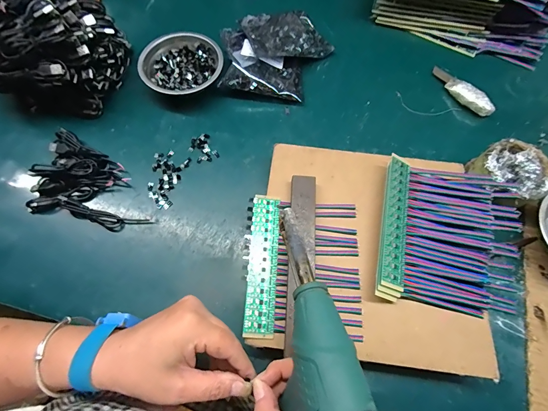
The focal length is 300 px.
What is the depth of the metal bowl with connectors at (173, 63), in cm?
48.6
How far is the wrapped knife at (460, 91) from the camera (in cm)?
48.9
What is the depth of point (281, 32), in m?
0.499
